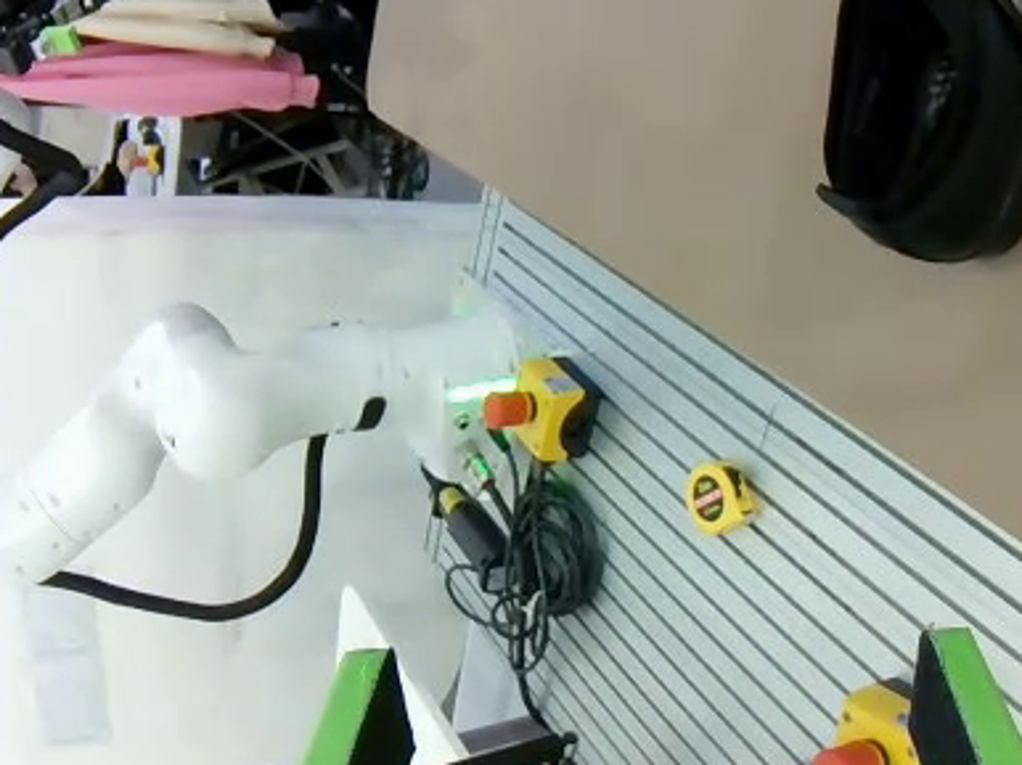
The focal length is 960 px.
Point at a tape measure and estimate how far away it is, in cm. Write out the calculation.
Pixel: (721, 498)
Endpoints: (707, 464), (735, 530)
Size in pixels = sqrt((735 - 707)^2 + (530 - 464)^2) = 72 px
Actual size: about 5.9 cm
Depth = focal length * actual size / size in pixels = 960 * 5.9 / 72 = 78.7 cm
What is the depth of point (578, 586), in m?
0.960
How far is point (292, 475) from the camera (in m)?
2.058
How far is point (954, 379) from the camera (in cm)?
45.6
